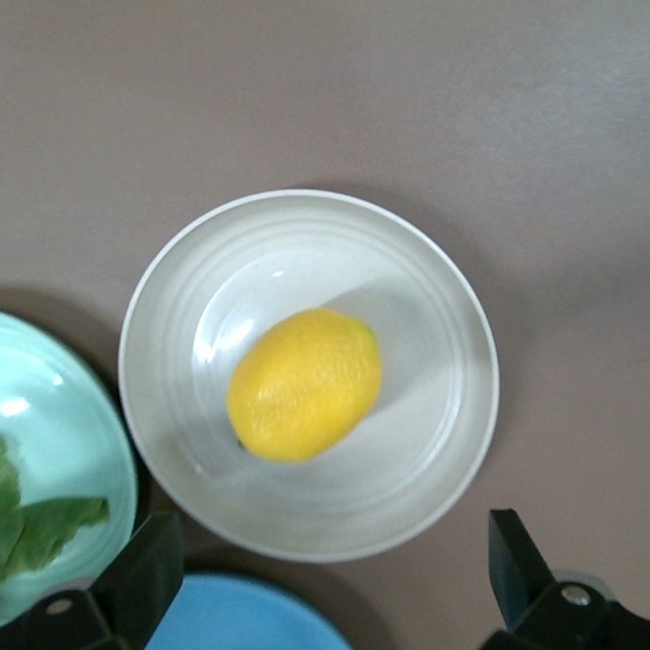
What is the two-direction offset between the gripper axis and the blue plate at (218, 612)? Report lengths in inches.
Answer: Go 3 in left and 5 in down.
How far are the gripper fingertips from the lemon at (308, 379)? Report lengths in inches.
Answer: I estimate 3 in.
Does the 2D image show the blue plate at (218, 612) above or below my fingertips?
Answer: In the 2D image, the blue plate at (218, 612) is below the fingertips.
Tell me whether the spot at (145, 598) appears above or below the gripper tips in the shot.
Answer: In the shot, the spot at (145, 598) is below the gripper tips.
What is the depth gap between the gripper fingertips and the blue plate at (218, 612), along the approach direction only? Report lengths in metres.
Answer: That'd be 0.13 m.
